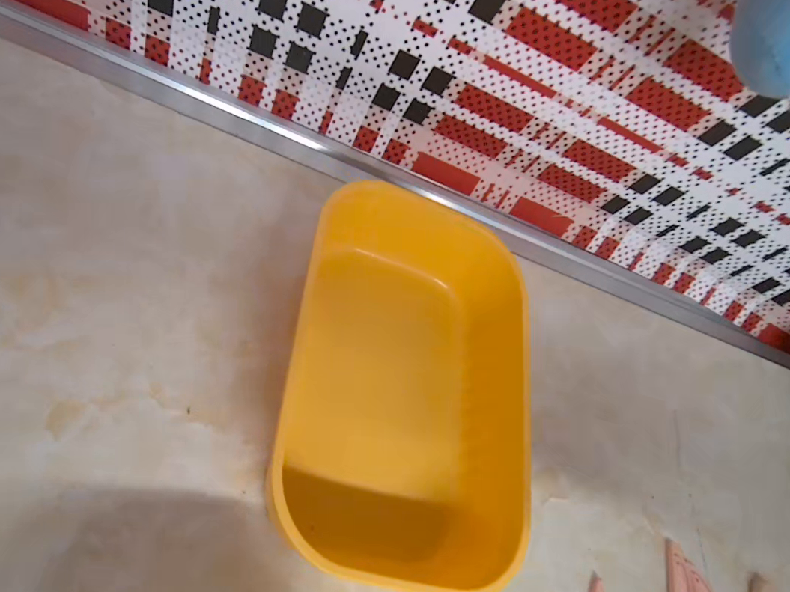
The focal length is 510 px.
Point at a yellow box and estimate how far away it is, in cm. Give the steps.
Location: (397, 481)
Edges: (289, 366), (528, 413)
Size in pixels = sqrt((528 - 289)^2 + (413 - 366)^2) = 244 px
True size ≈ 16.5 cm
Distance from the camera = focal length * true size / size in pixels = 510 * 16.5 / 244 = 34.5 cm
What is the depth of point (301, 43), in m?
0.402
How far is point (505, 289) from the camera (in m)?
0.381
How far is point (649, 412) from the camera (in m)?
0.474
